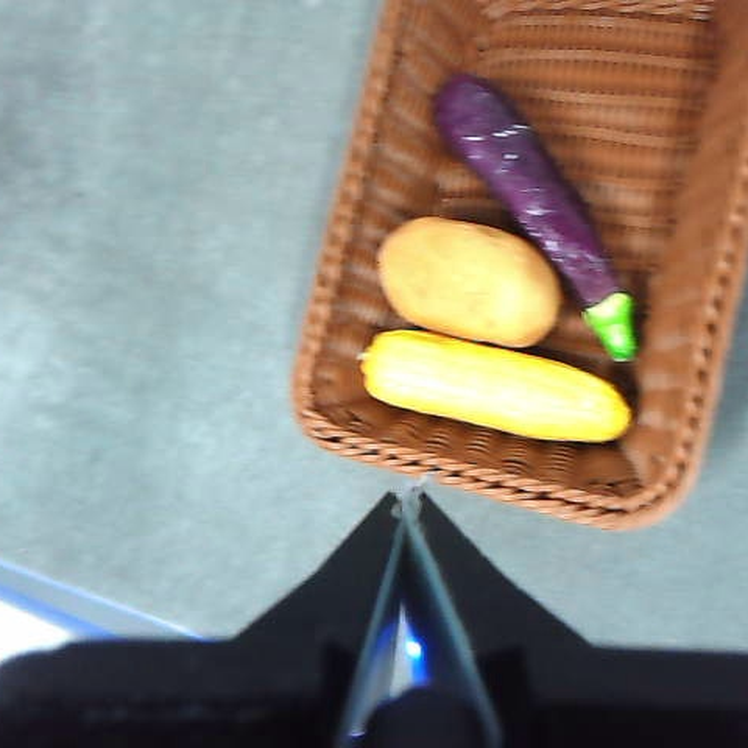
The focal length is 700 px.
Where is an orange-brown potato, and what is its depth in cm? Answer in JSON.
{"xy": [468, 281], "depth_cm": 32.0}
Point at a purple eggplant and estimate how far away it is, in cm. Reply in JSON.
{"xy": [525, 178], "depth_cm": 33.5}
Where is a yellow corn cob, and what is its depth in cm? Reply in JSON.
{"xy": [496, 388], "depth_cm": 33.2}
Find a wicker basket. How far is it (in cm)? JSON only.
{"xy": [714, 234], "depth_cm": 30.4}
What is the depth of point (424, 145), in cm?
38.8
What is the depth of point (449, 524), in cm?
11.4
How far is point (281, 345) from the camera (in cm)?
42.6
